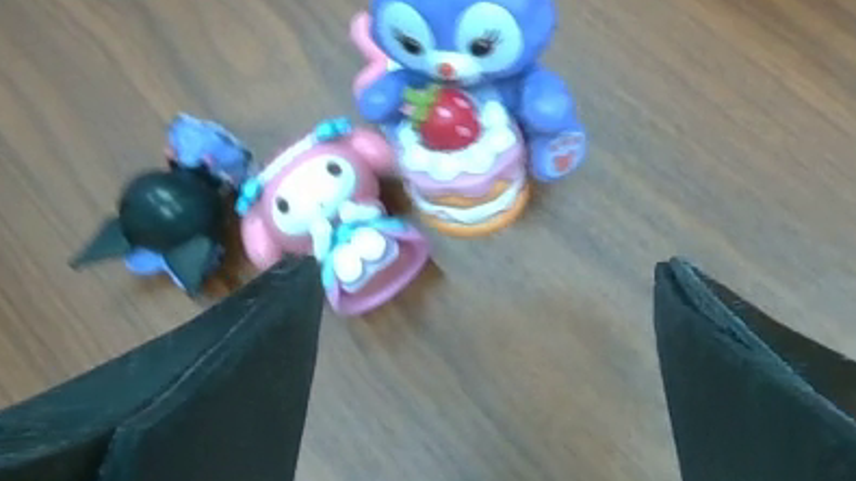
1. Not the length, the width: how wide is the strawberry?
Around 1.3 centimetres
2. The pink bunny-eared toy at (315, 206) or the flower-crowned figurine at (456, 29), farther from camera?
The pink bunny-eared toy
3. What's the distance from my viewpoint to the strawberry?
Around 16.4 centimetres
